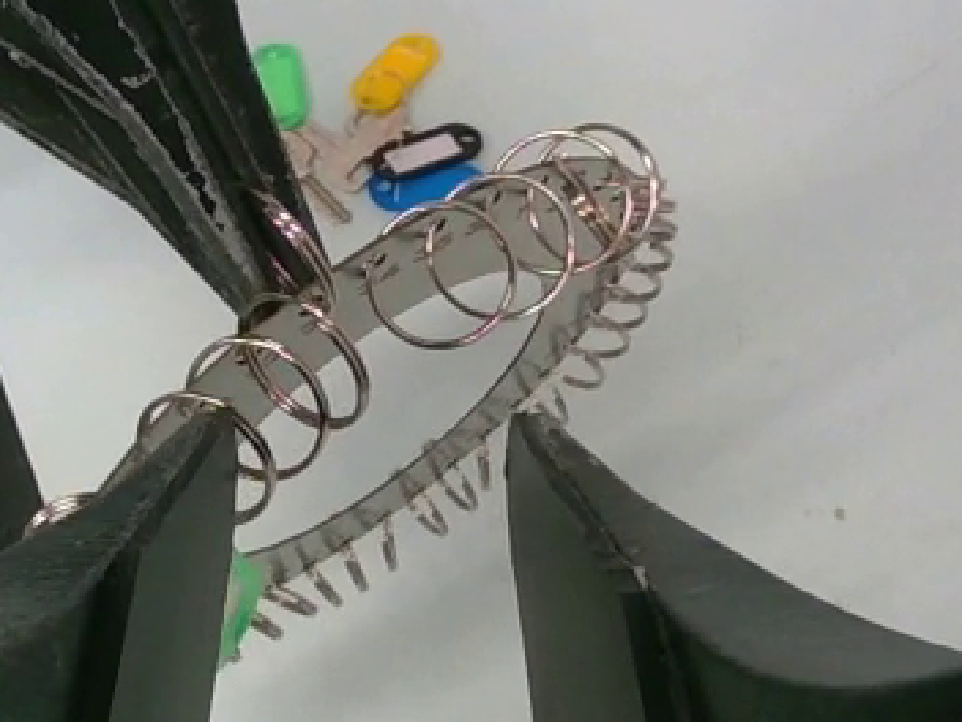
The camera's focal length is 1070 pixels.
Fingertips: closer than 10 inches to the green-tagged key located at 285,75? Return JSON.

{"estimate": false}

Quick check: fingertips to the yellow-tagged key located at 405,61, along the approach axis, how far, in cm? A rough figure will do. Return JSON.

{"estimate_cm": 29}

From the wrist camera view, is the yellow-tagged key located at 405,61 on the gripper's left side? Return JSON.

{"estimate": false}

